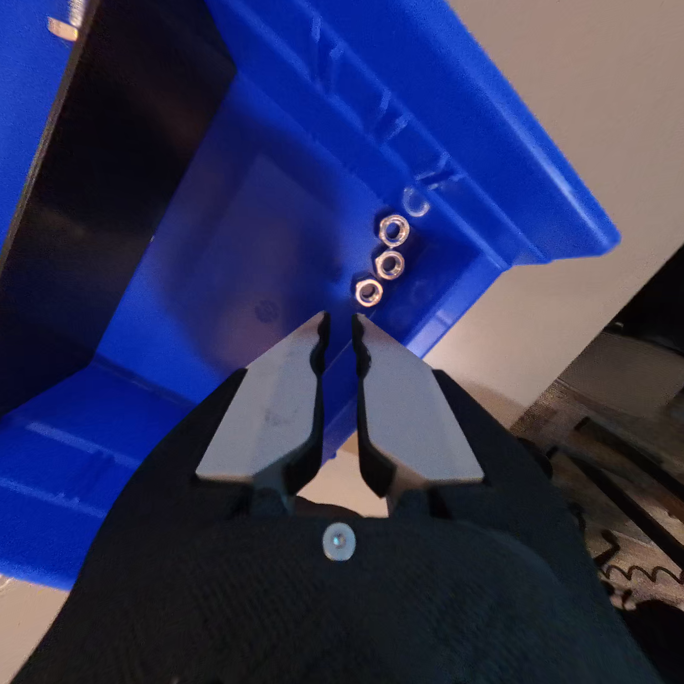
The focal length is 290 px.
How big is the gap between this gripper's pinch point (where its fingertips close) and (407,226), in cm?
6.0

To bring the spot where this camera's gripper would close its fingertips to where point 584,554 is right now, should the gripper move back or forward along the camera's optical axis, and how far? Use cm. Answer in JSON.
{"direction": "back", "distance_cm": 10.1}

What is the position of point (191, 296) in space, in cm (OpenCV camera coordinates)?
(-8.9, -2.7, 17.0)

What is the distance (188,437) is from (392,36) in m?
0.104

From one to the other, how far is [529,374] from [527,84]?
17.6 cm

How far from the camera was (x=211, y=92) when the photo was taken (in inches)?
4.89

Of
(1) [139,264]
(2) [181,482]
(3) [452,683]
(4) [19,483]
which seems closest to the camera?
(3) [452,683]

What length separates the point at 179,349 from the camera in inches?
7.19

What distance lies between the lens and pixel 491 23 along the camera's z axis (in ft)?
0.439

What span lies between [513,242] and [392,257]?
0.232 ft

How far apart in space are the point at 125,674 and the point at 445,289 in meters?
0.140

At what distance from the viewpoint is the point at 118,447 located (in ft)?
0.511

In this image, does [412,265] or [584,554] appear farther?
[412,265]

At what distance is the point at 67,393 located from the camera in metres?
0.159

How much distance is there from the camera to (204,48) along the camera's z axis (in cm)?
10.6

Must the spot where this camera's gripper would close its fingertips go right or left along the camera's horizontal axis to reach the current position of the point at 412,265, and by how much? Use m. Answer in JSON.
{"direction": "right", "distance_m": 0.043}

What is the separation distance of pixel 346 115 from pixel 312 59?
19mm

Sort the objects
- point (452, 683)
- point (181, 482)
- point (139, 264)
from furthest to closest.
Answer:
point (139, 264)
point (181, 482)
point (452, 683)

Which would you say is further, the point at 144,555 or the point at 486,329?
the point at 486,329

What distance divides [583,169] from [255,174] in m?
0.182

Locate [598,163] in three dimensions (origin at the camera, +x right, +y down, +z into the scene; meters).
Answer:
(0.144, -0.100, 0.161)

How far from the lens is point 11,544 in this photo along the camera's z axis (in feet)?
0.362

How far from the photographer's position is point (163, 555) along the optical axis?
4.8 cm

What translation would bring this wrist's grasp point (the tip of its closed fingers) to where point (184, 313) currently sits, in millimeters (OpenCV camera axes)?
(-95, -3, 21)

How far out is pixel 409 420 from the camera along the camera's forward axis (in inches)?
3.04

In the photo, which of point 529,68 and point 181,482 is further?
point 529,68

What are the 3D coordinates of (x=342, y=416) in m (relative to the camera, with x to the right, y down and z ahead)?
(0.000, 0.040, 0.156)
